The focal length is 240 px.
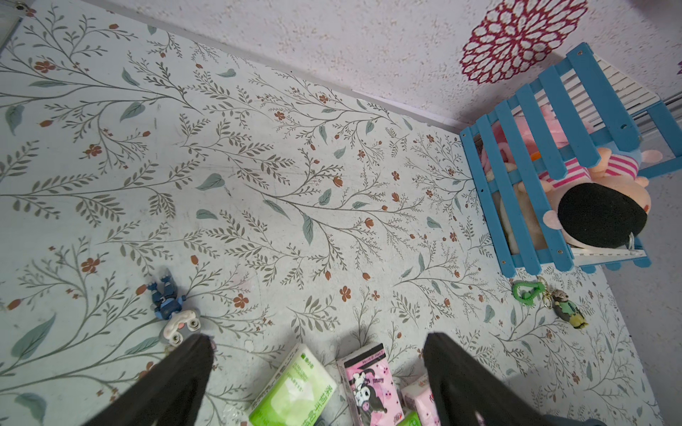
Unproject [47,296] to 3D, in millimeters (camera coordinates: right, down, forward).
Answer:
(-240, 70, 205)

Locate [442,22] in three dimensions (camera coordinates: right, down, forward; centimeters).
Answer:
(19.1, -28.6, 38.4)

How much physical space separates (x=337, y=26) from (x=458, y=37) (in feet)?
0.69

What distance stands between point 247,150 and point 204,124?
0.06 m

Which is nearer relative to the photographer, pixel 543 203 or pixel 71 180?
pixel 71 180

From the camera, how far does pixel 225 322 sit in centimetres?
25.0

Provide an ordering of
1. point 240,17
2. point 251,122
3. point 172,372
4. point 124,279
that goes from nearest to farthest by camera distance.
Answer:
point 172,372 → point 124,279 → point 251,122 → point 240,17

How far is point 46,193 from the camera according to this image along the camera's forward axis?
0.751 feet

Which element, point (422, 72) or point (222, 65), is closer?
point (222, 65)

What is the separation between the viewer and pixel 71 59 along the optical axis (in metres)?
0.28

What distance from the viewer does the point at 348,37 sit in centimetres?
40.2

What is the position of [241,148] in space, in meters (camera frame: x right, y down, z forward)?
(-0.113, -0.079, 0.325)

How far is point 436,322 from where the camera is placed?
350 millimetres

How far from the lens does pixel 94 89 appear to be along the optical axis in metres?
0.28

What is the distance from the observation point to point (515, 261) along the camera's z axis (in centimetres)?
42.1

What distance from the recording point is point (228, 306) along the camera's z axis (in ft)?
0.84

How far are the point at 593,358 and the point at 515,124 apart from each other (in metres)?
0.45

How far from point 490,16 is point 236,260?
512 mm

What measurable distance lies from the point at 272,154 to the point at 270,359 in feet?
0.79

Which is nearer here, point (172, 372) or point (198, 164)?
point (172, 372)

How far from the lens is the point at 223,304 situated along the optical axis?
0.26m

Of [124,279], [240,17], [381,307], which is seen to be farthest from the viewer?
[240,17]

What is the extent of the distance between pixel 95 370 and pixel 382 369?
27.2cm
